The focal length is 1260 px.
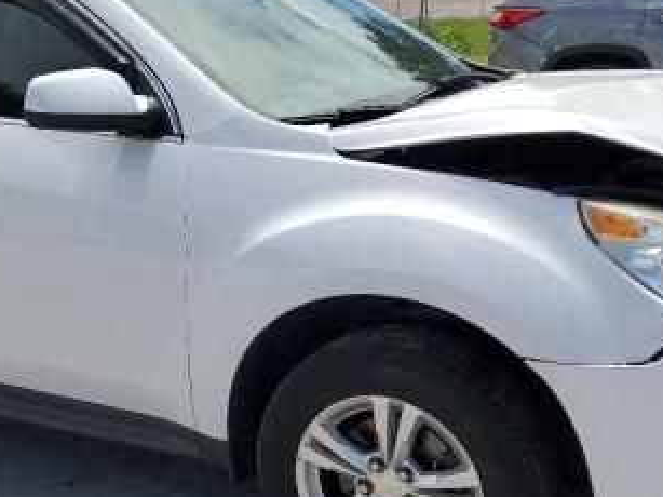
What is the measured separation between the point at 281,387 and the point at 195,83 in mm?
866

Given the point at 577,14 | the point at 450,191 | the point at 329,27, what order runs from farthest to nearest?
the point at 577,14
the point at 329,27
the point at 450,191

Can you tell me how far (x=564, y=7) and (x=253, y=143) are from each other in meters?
7.16

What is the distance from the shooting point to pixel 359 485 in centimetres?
324

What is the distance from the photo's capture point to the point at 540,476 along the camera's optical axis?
303 centimetres

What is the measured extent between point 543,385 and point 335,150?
0.79 meters

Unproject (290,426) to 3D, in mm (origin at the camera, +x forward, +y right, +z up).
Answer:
(3253, -106, -460)

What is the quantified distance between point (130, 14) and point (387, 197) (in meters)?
0.98

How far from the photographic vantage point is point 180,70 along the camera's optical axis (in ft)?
11.4

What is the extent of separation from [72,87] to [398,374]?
1133mm

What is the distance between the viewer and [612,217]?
2.97 metres

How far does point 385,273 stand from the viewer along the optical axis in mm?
3076

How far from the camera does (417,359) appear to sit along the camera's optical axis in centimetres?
307

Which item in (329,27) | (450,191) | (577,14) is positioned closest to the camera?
(450,191)

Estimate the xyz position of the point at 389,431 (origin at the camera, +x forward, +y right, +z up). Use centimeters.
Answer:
(315, 14, -45)

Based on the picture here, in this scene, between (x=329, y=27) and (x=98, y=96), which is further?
(x=329, y=27)

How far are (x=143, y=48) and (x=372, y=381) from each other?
3.79ft

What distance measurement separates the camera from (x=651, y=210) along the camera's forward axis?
10.0ft

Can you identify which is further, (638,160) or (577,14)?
(577,14)

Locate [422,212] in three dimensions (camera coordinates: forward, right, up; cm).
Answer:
(309, 22, 8)

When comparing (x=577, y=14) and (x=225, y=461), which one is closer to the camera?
(x=225, y=461)

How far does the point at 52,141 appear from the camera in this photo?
11.8ft

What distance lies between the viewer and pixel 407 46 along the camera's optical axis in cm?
439
